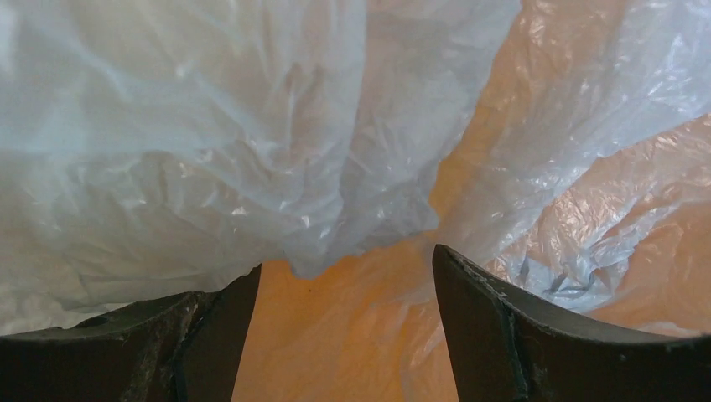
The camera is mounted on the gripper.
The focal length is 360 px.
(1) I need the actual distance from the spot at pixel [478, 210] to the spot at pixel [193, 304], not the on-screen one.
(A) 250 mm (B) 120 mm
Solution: B
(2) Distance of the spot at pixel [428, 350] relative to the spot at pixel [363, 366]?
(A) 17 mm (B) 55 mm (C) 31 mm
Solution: C
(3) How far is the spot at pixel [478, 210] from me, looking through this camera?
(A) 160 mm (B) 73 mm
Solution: A
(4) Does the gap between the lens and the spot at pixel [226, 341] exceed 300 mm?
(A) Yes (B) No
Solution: B
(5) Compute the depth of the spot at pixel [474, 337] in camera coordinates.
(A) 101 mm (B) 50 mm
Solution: A
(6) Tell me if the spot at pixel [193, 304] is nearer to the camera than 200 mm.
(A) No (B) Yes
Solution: B
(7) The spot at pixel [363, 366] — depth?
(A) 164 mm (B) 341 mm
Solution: A
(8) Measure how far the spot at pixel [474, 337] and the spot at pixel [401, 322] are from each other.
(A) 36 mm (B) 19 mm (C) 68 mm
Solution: C
